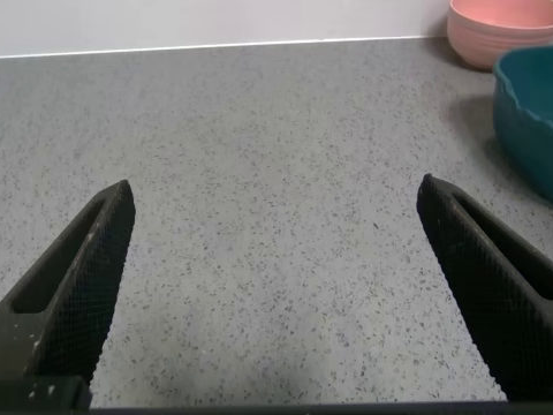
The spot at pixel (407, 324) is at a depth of 26.4 cm.
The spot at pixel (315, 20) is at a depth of 58.3 cm.
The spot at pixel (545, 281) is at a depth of 8.4 cm.
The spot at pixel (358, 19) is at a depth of 59.1 cm.
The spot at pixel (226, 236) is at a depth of 31.2 cm.
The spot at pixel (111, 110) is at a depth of 44.7 cm.
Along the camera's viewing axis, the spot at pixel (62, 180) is 35.4 cm out.
